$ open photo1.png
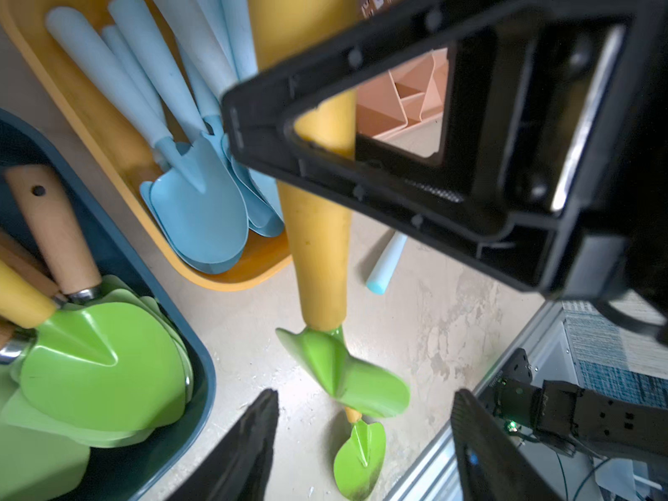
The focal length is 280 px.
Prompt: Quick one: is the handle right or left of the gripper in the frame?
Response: left

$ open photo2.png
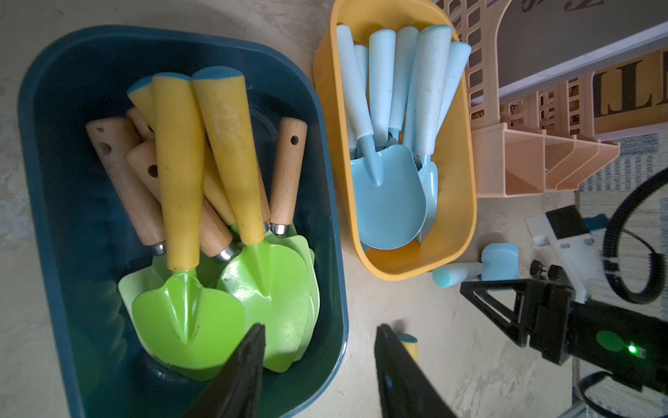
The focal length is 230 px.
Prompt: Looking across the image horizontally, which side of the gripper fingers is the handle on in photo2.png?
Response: left

